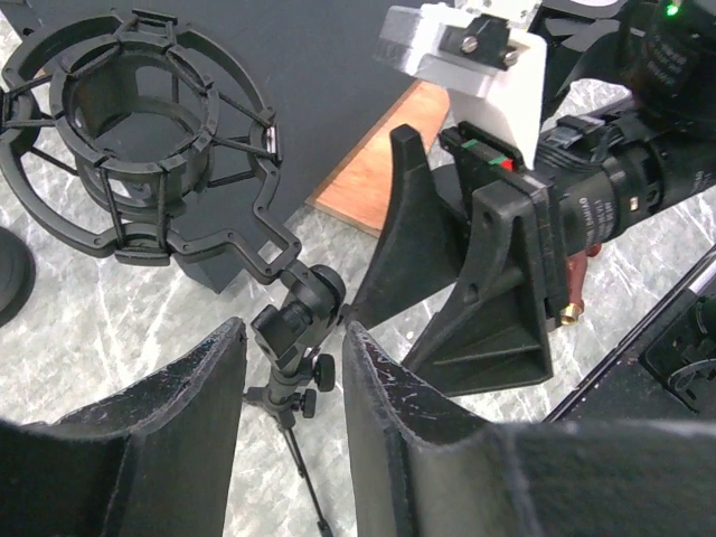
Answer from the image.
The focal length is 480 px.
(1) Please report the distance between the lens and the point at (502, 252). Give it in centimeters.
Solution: 18.7 centimeters
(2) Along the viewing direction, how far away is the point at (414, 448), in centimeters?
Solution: 4.8 centimeters
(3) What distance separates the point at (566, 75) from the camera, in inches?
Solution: 12.8 inches
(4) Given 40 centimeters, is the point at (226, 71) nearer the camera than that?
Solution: Yep
